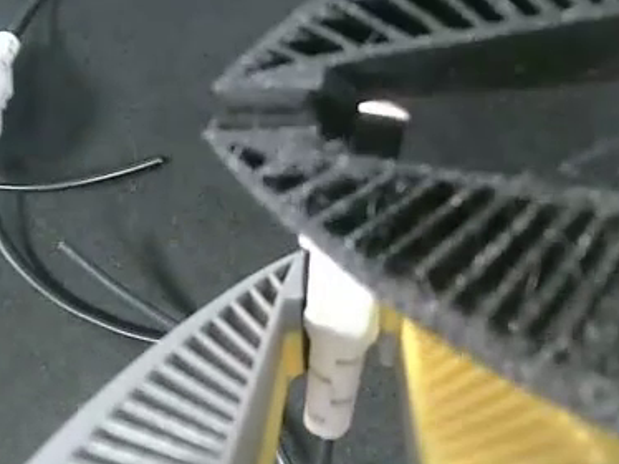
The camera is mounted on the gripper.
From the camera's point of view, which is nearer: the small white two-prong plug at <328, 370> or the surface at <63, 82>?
small white two-prong plug at <328, 370>
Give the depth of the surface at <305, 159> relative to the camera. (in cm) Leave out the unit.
10.1
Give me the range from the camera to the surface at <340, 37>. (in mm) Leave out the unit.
101
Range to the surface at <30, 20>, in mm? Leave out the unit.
360
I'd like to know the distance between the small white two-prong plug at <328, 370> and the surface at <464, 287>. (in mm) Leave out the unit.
47
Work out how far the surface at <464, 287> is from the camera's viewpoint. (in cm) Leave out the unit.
8.7
